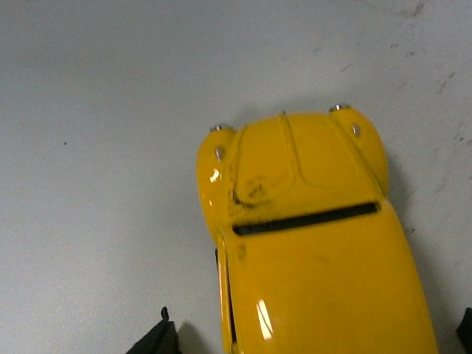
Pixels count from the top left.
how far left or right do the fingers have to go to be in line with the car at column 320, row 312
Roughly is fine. 2 mm right.
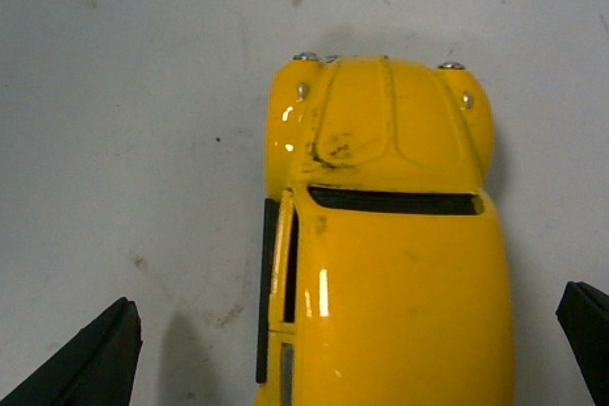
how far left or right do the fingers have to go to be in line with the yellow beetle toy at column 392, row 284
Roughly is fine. 9 mm right.
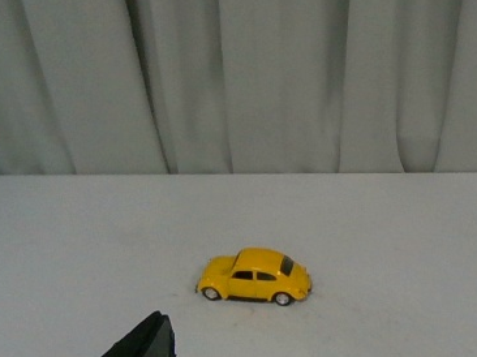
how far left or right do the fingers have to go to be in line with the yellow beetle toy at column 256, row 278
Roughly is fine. 63 mm left.
